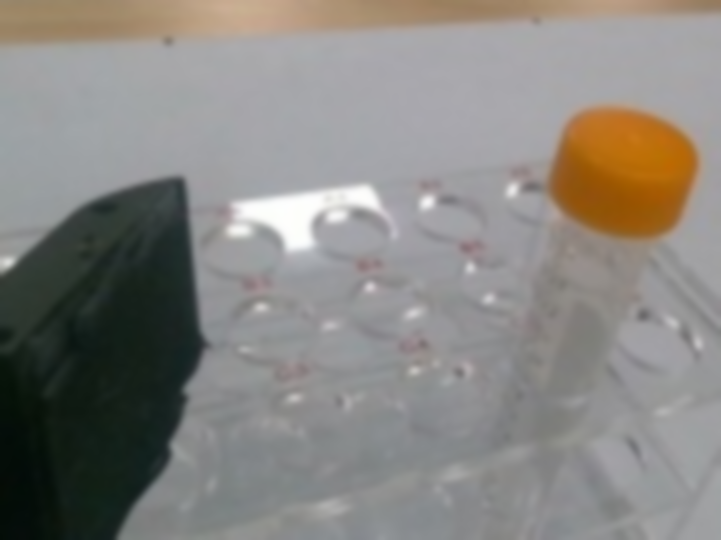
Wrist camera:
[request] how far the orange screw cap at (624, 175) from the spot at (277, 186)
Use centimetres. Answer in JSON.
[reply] {"answer_cm": 20.8}
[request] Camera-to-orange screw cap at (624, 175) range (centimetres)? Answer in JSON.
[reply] {"answer_cm": 11.5}
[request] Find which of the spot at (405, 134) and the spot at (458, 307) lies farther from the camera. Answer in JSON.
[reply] {"answer": "spot at (405, 134)"}
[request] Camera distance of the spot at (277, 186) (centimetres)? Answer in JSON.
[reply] {"answer_cm": 31.0}
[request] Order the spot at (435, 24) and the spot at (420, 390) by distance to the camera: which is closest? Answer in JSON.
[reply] {"answer": "spot at (420, 390)"}
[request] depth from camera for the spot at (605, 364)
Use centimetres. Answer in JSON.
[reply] {"answer_cm": 14.7}
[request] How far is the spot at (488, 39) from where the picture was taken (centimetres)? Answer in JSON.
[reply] {"answer_cm": 42.1}
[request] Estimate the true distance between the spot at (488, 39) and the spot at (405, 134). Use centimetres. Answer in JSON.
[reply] {"answer_cm": 11.1}
